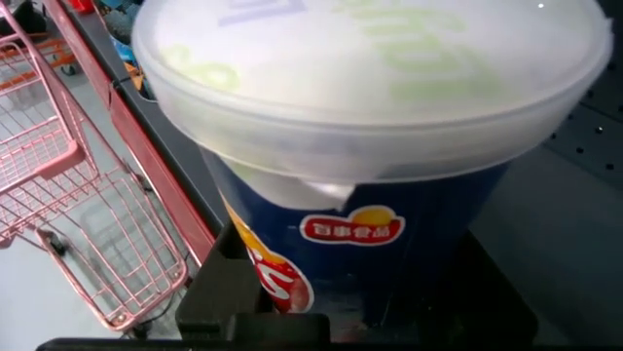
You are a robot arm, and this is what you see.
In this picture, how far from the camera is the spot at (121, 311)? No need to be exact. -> 42 inches
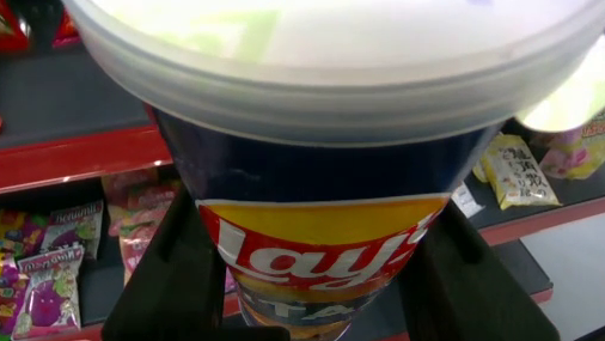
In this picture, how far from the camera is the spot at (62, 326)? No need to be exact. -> 23 inches
